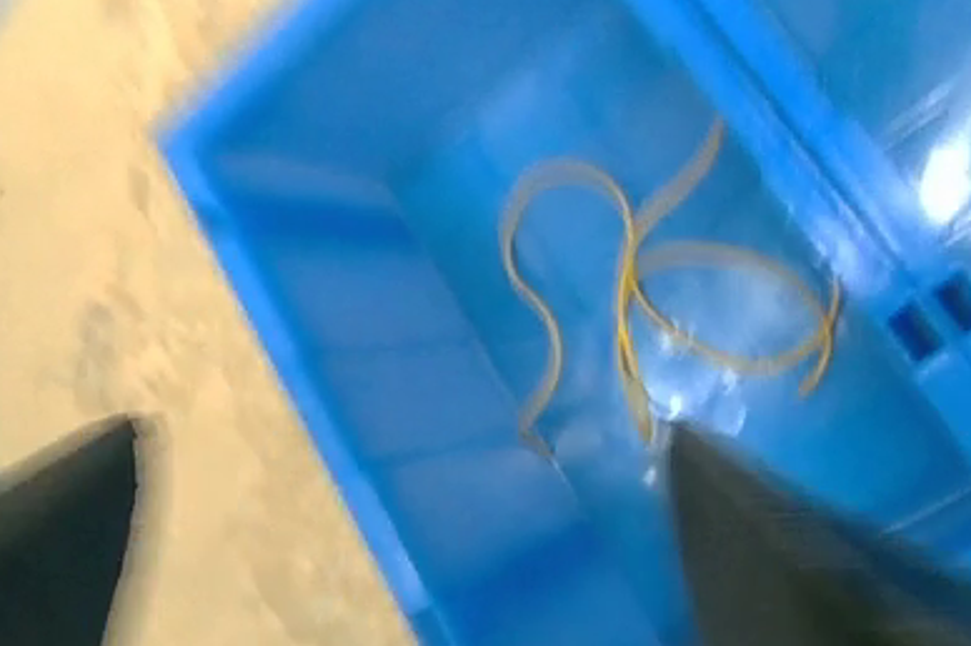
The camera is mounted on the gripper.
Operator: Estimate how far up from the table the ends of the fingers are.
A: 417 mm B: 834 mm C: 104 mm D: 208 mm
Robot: D
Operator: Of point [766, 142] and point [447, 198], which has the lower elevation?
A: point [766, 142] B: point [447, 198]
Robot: B
